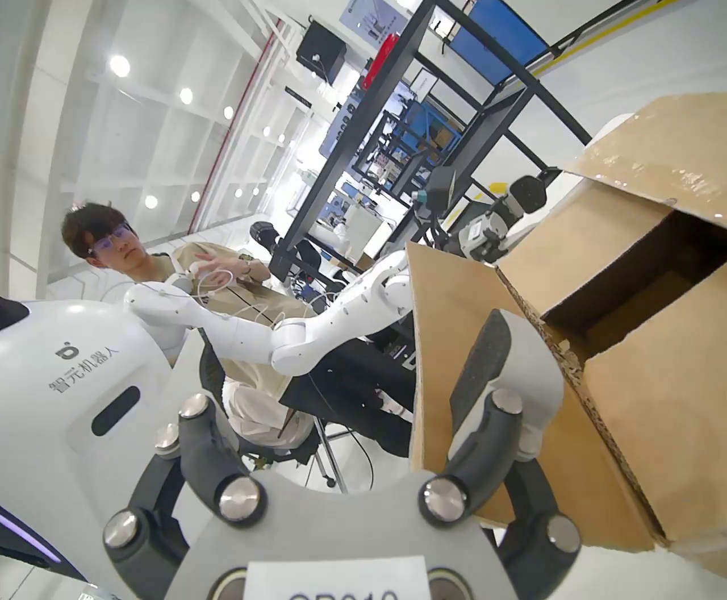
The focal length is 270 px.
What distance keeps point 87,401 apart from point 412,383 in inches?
38.29

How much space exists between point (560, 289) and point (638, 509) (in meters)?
0.172

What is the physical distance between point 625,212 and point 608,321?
108 mm

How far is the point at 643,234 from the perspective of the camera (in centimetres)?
20.2

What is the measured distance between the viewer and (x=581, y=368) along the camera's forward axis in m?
0.208

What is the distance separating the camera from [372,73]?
75.1cm

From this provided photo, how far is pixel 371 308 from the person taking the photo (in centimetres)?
52.8

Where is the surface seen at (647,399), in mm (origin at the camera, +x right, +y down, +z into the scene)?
(173, 52, 147)

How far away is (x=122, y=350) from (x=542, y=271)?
0.481 m

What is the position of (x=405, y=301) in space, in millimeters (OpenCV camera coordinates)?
(100, -7, 507)

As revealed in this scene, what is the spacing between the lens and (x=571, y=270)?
0.245 meters

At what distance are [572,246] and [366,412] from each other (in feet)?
2.932

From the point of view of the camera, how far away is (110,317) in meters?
0.346

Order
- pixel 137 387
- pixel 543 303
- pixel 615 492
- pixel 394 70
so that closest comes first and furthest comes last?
pixel 615 492
pixel 543 303
pixel 137 387
pixel 394 70

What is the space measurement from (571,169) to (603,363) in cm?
22.6

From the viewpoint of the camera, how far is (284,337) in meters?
0.608

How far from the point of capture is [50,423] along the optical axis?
0.250 meters

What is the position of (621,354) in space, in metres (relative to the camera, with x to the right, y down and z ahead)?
(0.183, 0.031, 0.174)

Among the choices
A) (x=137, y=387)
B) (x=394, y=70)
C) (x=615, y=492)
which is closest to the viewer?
(x=615, y=492)

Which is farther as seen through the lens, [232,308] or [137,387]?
[232,308]

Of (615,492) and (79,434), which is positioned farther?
(79,434)

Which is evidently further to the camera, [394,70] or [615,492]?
[394,70]

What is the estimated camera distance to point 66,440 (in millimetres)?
257
